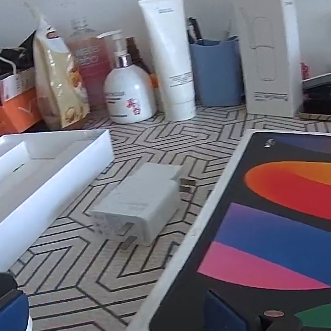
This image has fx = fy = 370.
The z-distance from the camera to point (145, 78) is 22.3 inches.
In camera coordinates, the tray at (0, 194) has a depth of 16.0 inches.
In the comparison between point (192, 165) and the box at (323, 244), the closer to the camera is the box at (323, 244).
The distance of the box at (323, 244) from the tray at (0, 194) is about 13.8 inches.
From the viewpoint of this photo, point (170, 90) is 21.1 inches away.
